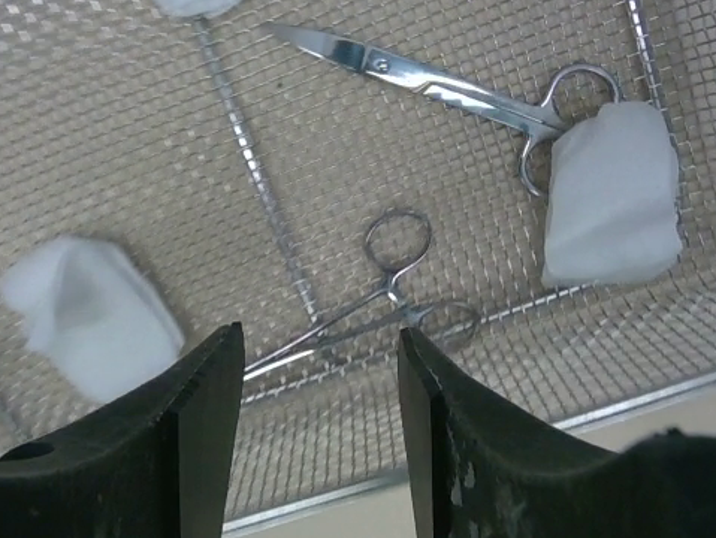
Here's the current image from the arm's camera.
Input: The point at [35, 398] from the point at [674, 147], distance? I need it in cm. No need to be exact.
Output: Somewhere around 29 cm.
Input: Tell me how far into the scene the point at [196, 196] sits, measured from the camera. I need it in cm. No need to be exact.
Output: Somewhere near 24 cm.
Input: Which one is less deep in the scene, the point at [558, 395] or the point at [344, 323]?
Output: Should be the point at [558, 395].
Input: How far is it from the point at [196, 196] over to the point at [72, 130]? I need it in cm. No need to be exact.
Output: Around 6 cm, point to point.
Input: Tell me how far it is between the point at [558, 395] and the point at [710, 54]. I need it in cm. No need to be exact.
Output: ~13 cm
